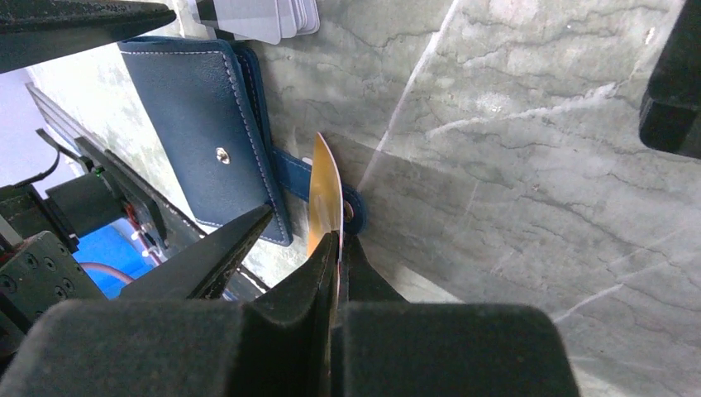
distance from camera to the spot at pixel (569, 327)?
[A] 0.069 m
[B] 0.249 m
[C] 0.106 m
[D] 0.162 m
[C]
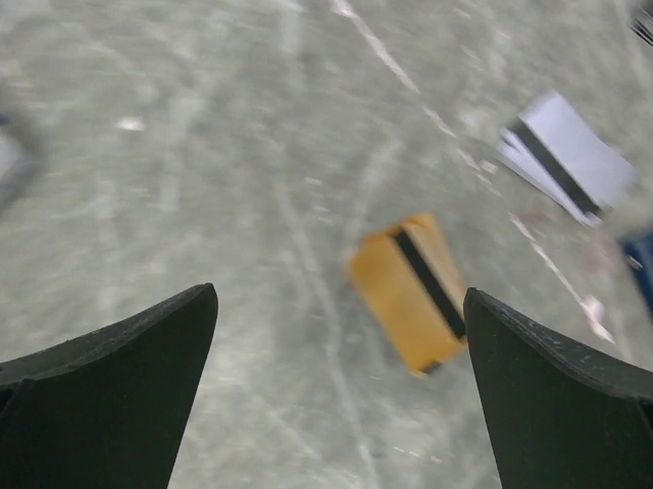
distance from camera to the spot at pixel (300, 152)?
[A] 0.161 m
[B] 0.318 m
[B]
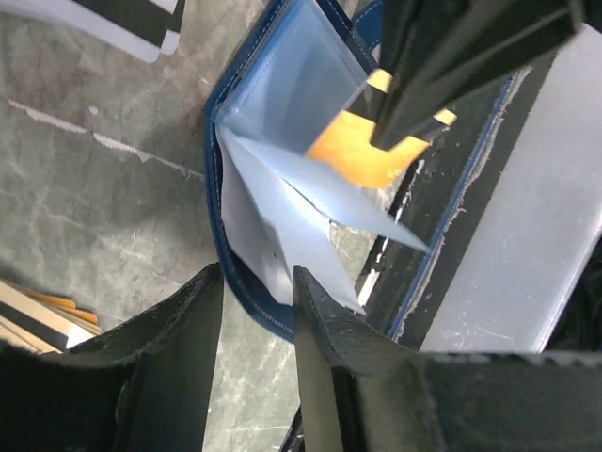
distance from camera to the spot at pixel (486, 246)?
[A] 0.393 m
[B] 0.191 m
[A]
